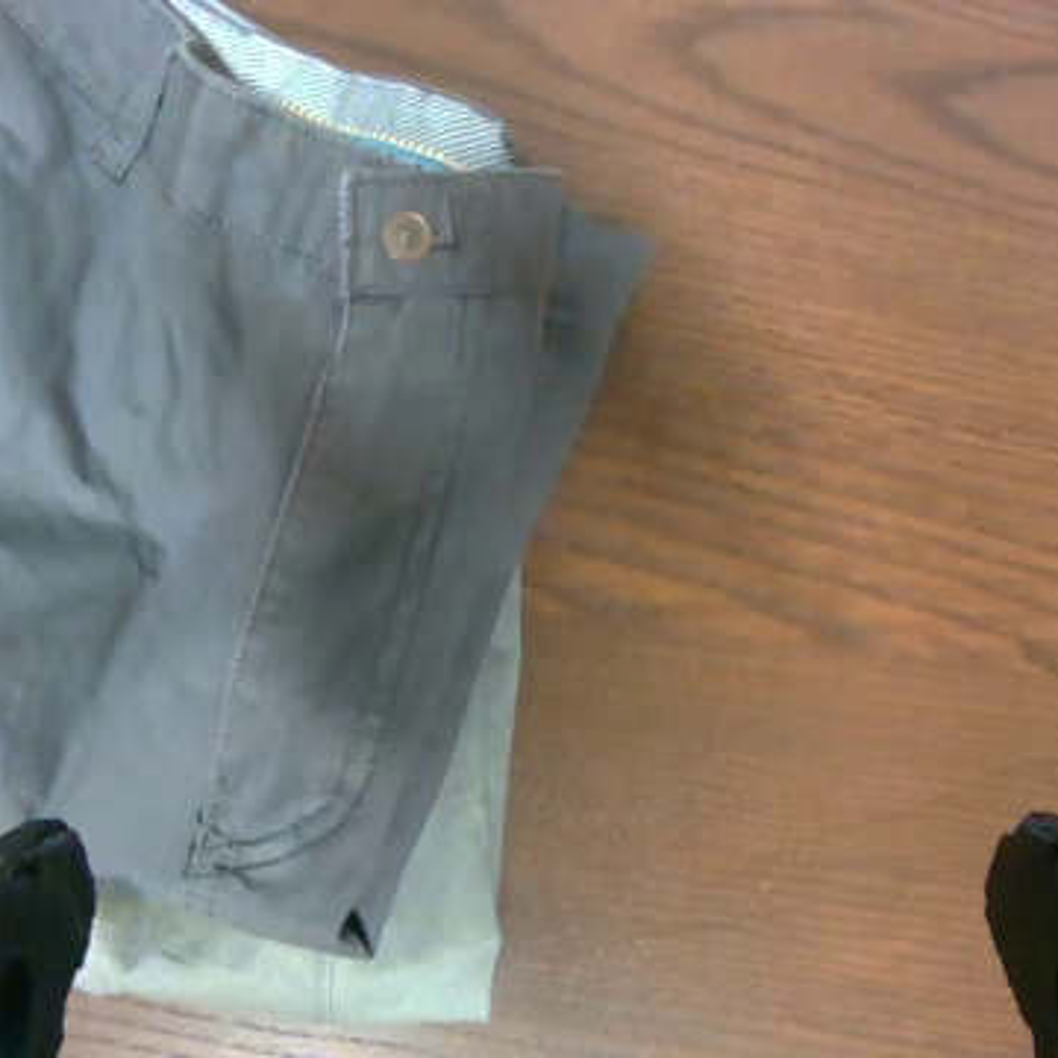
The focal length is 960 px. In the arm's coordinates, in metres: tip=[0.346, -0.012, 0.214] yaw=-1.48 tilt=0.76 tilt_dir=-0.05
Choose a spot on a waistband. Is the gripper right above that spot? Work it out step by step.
Waistband: pixel (216, 101)
Spot straight below the gripper: (449, 838)
Gap right in the picture ~ -0.076 m
Gap up in the picture ~ 0.194 m
Picture right, in the arm's axes = (cos(yaw), sin(yaw)) = (cos(-1.48), sin(-1.48)) = (0.091, -0.996)
Picture up, in the arm's axes = (-sin(yaw), cos(yaw)) = (0.996, 0.091)
Move = gap right * picture right + gap up * picture up = -0.076 * (0.091, -0.996) + 0.194 * (0.996, 0.091) = (0.186, 0.093) m
New position = tip + move = (0.346, -0.012) + (0.186, 0.093) = (0.532, 0.081) m
Length of the move = sqrt(0.186**2 + 0.093**2) = 0.208 m
Lined up (within 0.02 m)? 0.208 >= 0.02, so no
